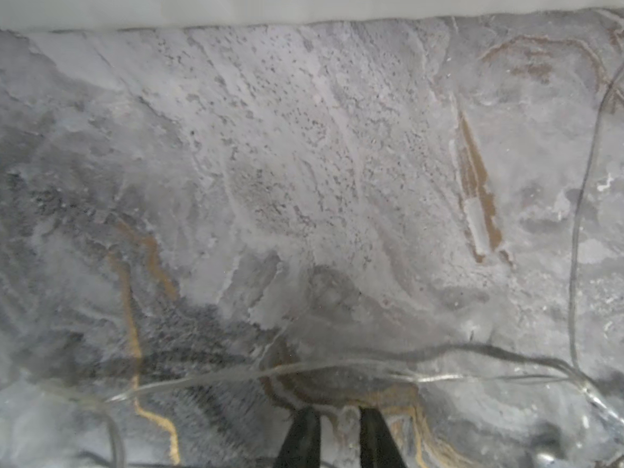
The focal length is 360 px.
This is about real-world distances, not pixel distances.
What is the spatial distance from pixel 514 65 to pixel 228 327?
0.137m

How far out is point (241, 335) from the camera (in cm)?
11.5

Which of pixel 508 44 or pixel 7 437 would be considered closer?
pixel 7 437

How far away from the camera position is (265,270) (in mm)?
117

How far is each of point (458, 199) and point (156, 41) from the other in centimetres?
11.4

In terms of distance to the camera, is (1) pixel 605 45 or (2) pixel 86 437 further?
(1) pixel 605 45

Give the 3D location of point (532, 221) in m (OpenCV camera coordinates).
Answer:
(0.081, -0.004, 0.124)

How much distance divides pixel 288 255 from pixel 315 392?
4.2 cm

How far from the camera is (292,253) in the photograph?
0.118 meters

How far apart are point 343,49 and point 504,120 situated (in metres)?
0.064

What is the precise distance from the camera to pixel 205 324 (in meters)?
0.115

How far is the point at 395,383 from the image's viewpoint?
11.6 centimetres

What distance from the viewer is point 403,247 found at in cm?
12.0

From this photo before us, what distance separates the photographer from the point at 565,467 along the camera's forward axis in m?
0.116

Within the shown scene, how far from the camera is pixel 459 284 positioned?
0.394ft

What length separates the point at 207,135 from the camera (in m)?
0.120

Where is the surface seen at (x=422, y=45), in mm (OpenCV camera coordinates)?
(41, -65, 128)

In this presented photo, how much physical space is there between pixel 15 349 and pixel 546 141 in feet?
0.614

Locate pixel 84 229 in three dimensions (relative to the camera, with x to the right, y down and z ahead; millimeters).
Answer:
(-69, -1, 116)

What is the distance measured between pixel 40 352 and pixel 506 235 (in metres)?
0.154
